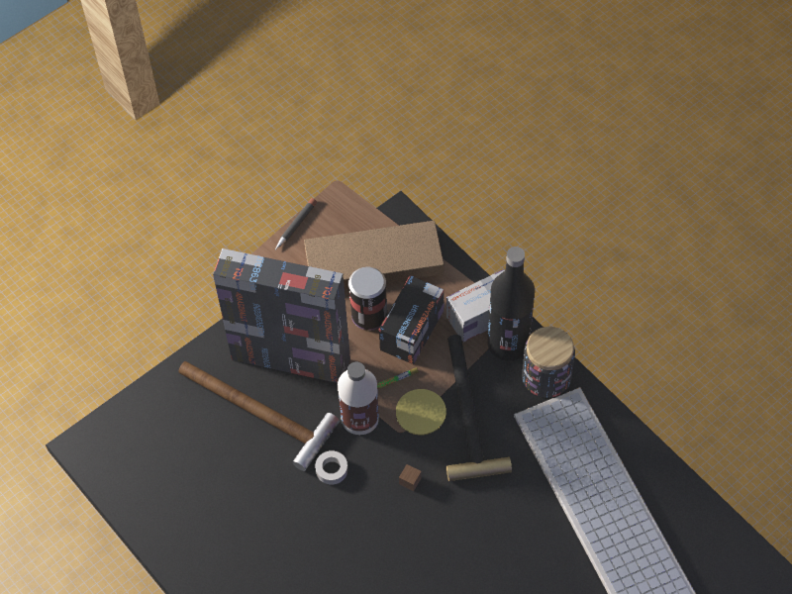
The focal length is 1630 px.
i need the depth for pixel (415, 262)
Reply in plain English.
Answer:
Depth: 10 ft.
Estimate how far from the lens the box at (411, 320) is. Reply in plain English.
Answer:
About 10 ft.
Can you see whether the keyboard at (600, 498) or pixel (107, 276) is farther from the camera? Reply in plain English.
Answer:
I'd go with pixel (107, 276).
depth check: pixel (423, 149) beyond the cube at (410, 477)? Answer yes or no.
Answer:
yes
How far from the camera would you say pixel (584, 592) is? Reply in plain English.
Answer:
Pixel (584, 592) sits about 9 ft away.
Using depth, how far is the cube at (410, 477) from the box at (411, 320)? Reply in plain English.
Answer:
1 ft or so.
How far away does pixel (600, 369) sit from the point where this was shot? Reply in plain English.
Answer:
13 ft from the camera.
